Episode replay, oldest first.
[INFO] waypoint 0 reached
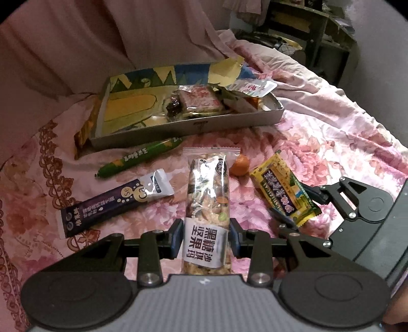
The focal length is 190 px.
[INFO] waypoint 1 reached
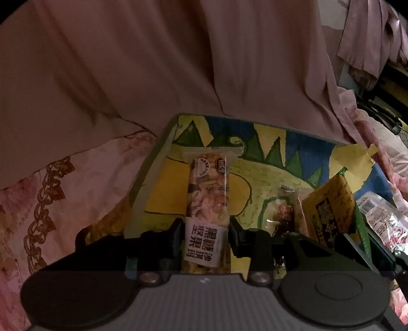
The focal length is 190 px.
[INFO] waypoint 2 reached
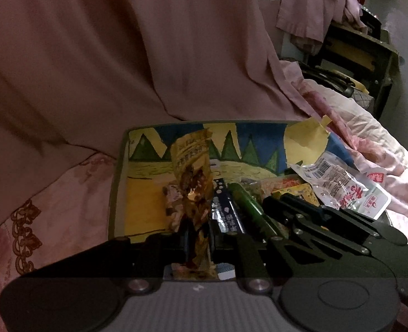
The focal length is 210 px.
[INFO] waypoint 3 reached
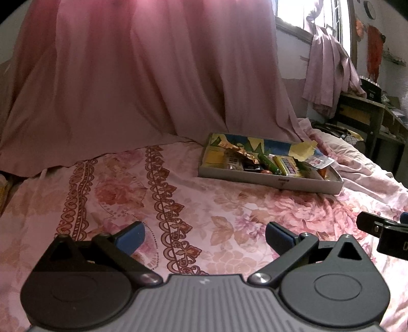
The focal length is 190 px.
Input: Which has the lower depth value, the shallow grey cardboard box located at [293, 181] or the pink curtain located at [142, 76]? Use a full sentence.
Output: Between the pink curtain located at [142, 76] and the shallow grey cardboard box located at [293, 181], the nearer to the camera turns out to be the shallow grey cardboard box.
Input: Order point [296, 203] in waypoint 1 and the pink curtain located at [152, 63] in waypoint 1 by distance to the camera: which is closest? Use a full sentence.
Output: Of point [296, 203] in waypoint 1 and the pink curtain located at [152, 63] in waypoint 1, nearest the camera position is point [296, 203] in waypoint 1.
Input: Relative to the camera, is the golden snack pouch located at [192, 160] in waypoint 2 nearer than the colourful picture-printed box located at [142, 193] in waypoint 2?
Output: Yes
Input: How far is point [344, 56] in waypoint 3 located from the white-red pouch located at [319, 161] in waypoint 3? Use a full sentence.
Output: The white-red pouch located at [319, 161] in waypoint 3 lies at a distance from point [344, 56] in waypoint 3 of about 83.1cm.
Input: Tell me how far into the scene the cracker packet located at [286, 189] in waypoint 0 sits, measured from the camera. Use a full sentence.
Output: The distance from the camera to the cracker packet located at [286, 189] in waypoint 0 is 23.1cm.
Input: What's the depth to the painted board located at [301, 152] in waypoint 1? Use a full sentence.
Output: From the lens, the painted board located at [301, 152] in waypoint 1 is about 27.4cm away.
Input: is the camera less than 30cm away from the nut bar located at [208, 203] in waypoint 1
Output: Yes
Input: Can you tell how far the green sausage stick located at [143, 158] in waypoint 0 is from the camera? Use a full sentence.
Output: The green sausage stick located at [143, 158] in waypoint 0 has a depth from the camera of 27.2cm.
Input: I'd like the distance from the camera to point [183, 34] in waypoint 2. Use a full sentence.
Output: Seen from the camera, point [183, 34] in waypoint 2 lies at a depth of 35.2cm.
